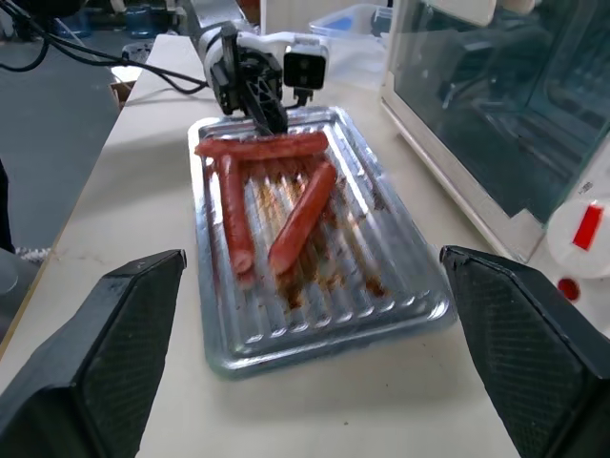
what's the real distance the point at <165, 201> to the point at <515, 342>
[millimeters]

Looks like 291 millimeters.

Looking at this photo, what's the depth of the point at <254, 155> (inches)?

Roughly 12.0 inches from the viewpoint.

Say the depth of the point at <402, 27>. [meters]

I'd say 0.373 meters.

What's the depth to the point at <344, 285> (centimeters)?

Looks like 24.4 centimeters.

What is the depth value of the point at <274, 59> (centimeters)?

It's roughly 34.3 centimeters from the lens.

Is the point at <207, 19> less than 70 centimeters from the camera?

yes

